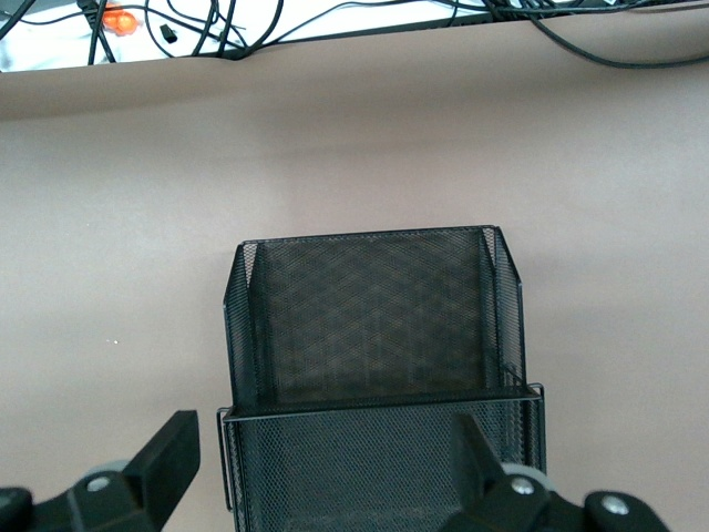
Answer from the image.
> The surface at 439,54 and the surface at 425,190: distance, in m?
0.144m
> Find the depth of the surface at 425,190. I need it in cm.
46.3cm
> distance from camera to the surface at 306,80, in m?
0.457m
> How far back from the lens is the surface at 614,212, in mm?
462mm
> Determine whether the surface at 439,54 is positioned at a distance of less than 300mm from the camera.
No
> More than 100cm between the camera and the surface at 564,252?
No
